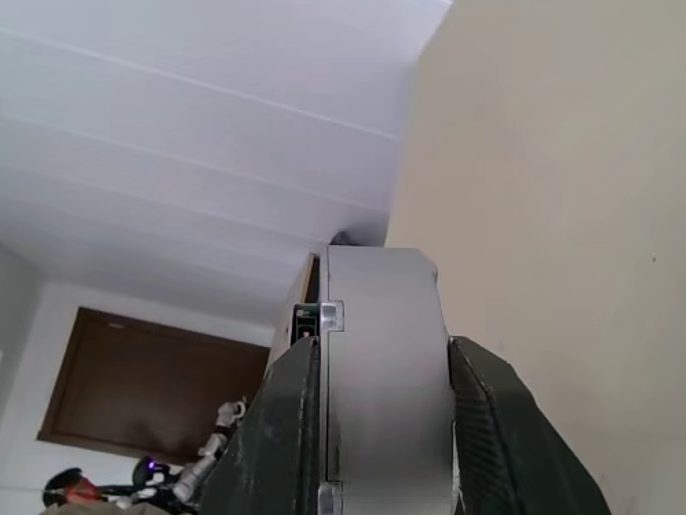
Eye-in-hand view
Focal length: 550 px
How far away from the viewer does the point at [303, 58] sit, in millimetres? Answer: roughly 819 millimetres
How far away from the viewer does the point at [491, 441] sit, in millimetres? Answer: roughly 73 millimetres
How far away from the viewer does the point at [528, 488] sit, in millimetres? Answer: roughly 66 millimetres
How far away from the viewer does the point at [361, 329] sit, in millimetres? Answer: roughly 95 millimetres
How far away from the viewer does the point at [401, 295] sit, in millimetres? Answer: roughly 99 millimetres
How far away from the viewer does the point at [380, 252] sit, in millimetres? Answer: roughly 108 millimetres
